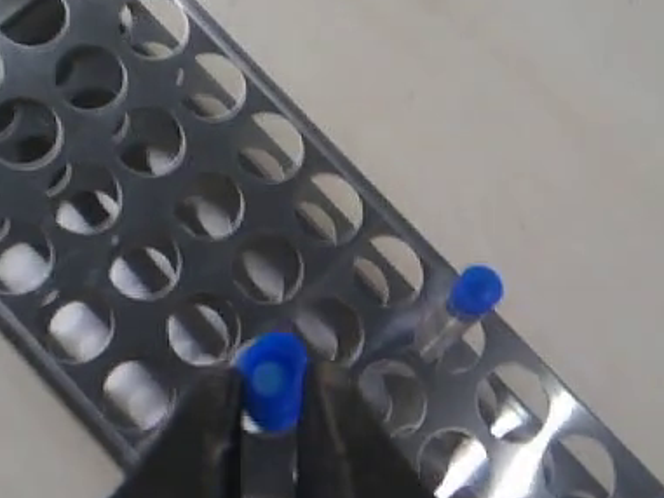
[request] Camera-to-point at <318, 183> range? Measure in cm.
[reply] 26.3
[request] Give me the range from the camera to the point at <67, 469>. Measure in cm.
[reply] 31.0
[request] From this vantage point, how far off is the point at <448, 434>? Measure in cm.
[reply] 25.6
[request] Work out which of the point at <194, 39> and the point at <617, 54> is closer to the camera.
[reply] point at <194, 39>
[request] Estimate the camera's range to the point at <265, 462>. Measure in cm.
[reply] 24.2
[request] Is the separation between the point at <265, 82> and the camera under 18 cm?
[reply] no
